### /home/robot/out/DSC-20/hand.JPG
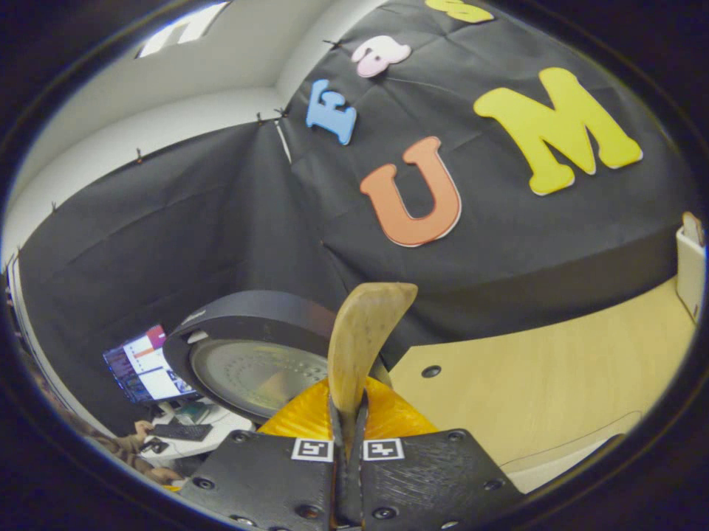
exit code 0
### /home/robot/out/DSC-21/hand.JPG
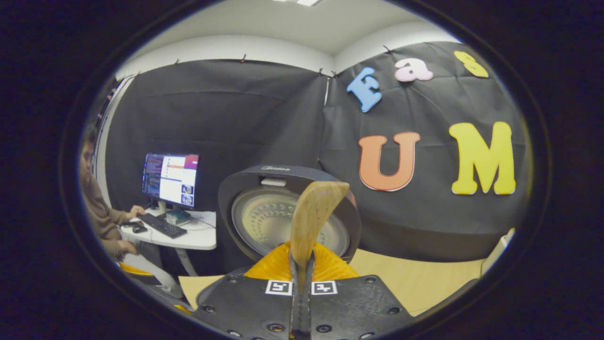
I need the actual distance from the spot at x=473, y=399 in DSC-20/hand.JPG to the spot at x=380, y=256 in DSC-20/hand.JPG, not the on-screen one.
59.8 centimeters.

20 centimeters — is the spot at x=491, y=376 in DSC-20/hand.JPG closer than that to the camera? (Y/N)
N.

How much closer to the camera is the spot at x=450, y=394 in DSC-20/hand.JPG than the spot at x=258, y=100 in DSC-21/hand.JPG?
47.3 centimeters.

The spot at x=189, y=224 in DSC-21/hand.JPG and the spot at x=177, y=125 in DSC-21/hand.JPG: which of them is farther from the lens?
The spot at x=177, y=125 in DSC-21/hand.JPG.

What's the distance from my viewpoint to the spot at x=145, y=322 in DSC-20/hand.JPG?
80.7 centimeters.

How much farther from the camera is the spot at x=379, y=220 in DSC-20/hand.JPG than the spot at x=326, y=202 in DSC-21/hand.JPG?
71.3 centimeters.

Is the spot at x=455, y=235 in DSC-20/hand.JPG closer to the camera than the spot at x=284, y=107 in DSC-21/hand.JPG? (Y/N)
Y.

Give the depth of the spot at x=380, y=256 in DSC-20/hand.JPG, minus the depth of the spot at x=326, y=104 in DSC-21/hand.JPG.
-18.0 centimeters.

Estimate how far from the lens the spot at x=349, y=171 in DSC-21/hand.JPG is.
85.4 centimeters.

